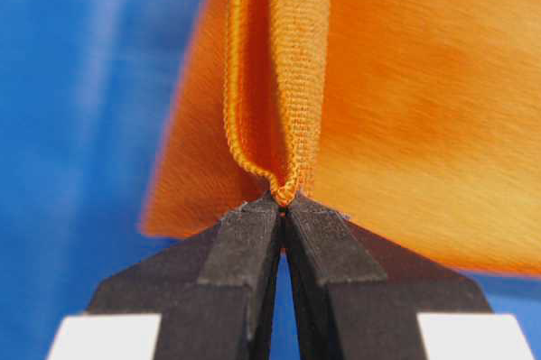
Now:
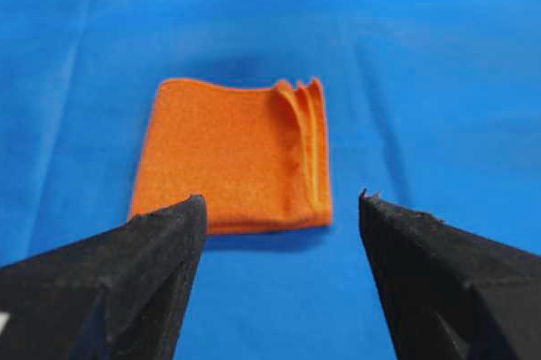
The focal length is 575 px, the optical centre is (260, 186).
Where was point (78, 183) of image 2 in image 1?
[154, 125]
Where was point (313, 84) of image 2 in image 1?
out of view
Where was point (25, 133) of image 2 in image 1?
[59, 2]
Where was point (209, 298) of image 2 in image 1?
out of view
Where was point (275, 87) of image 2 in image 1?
out of view
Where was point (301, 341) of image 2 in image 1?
out of view
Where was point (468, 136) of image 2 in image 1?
out of view
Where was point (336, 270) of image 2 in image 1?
out of view
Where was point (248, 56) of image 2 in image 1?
out of view
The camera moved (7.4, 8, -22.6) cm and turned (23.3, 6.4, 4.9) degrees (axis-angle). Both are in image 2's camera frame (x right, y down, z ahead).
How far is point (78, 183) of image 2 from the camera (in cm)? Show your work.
Same point in image 1: (154, 125)
Lens distortion: small
With the camera's turn undone = (154, 125) rotated by (-23.3, -6.4, -4.9) degrees = (84, 379)
Parallax in y = 379 − 183 = 196 px
Pixels from centre = 379 − 186 = 193 px
Depth = (focal length × move down − pixels from centre × move ahead) ÷ parallax = (575 × 8 − 193 × (-22.6)) ÷ 196 = (4600 − (-4361.8)) ÷ 196 = 8961.8 ÷ 196 = 45.7 cm
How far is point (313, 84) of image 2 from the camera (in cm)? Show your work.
Same point in image 1: out of view, so can't triangulate
Depth by eye ≈ 48.9 cm
